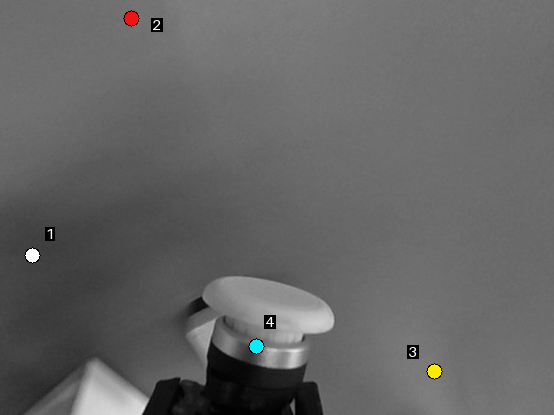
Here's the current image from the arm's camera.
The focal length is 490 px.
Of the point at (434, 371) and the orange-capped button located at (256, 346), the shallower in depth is the orange-capped button located at (256, 346).
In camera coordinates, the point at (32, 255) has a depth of fifty-three centimetres.
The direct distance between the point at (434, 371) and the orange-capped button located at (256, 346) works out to fifty-nine centimetres.
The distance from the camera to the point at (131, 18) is forty-six centimetres.
